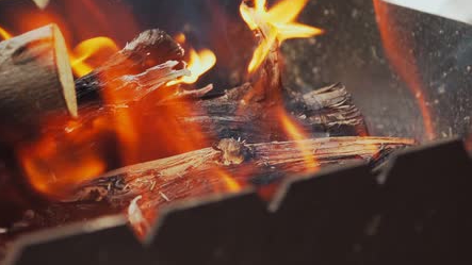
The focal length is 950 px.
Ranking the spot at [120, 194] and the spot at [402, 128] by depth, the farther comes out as the spot at [402, 128].
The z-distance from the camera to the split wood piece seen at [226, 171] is nineteen inches.
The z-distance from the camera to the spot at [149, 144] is twenty inches.
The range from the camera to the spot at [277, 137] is twenty-one inches.
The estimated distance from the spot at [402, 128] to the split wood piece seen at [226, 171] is seven inches.
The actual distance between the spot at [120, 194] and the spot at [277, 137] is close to four inches.
